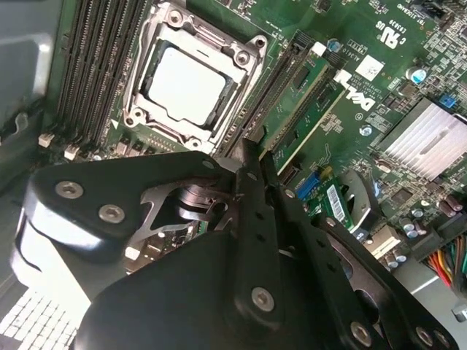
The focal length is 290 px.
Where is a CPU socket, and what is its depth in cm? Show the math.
Position in the image: (193, 76)
Opposite edges: (170, 139), (211, 24)
Apparent size = √((211 − 170)² + (139 − 24)²) = 122 px
True size ≈ 8.3 cm
Distance from the camera = focal length × true size / apparent size = 290 × 8.3 / 122 = 19.7 cm
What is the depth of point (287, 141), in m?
0.196
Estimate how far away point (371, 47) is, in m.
0.173
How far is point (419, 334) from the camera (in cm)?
8.0
